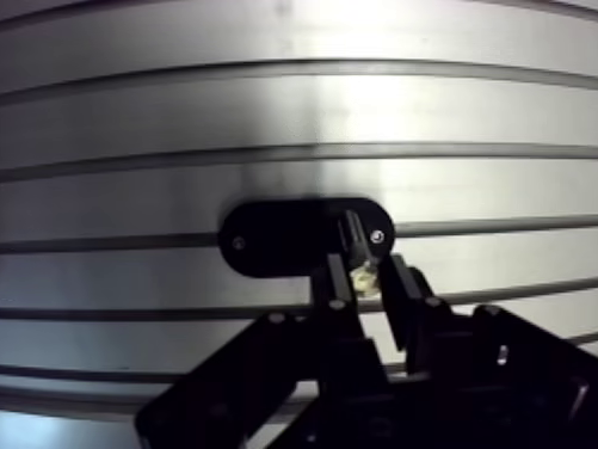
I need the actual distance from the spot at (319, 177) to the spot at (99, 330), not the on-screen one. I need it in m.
about 0.179 m
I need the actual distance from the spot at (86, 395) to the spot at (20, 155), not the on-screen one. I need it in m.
about 0.180 m
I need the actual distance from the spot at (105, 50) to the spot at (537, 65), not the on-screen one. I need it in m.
about 0.271 m
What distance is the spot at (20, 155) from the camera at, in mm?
about 252 mm
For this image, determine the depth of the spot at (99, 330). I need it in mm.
about 285 mm
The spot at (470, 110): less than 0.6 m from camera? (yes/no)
yes
